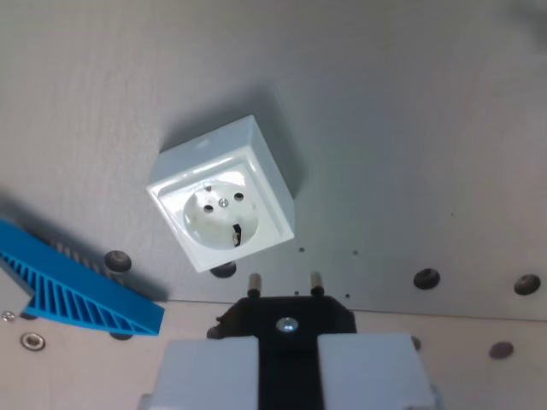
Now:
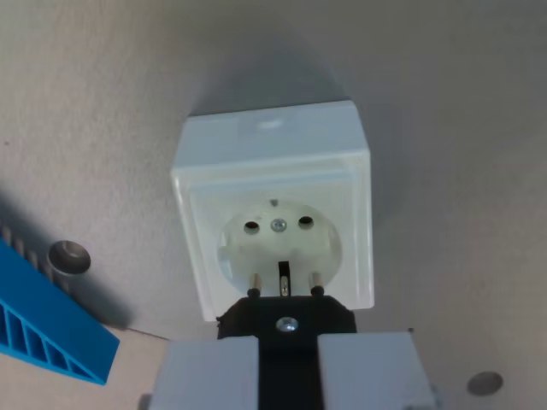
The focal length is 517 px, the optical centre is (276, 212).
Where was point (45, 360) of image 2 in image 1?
[116, 327]
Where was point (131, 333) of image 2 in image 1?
[171, 302]
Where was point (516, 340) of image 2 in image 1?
[432, 241]
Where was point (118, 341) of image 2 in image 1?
[163, 309]
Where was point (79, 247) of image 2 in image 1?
[122, 253]
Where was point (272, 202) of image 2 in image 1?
[206, 188]
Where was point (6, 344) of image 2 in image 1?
[89, 321]
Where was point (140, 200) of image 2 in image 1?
[148, 212]
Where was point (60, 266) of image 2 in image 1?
[114, 269]
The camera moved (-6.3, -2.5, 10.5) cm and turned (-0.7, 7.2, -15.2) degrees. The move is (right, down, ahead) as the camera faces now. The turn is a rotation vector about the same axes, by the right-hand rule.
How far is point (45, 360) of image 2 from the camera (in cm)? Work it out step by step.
In image 1: (116, 327)
Lens distortion: small
With the camera's turn undone = (116, 327) rotated by (0.7, -7.2, 15.2) degrees = (17, 269)
Disparity in y = 269 - 360 = -91 px
Pixels from centre = 269 - 212 = 57 px
Depth = (focal length * move down - pixels from centre * move ahead) / disparity = (517 * (-2.5) - 57 * 10.5) / (-91) = (-1292.5 - 598.5) / (-91) = -1891 / (-91) = 20.8 cm
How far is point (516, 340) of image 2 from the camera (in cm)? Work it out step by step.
In image 1: (432, 241)
Lens distortion: small
With the camera's turn undone = (432, 241) rotated by (0.7, -7.2, 15.2) degrees = (352, 264)
Disparity in x = 352 - 516 = -164 px
Pixels from centre = 352 - 276 = 76 px
Depth = (focal length * move right - pixels from centre * move ahead) / disparity = (517 * (-6.3) - 76 * 10.5) / (-164) = (-3257.1 - 798) / (-164) = -4055.1 / (-164) = 24.7 cm
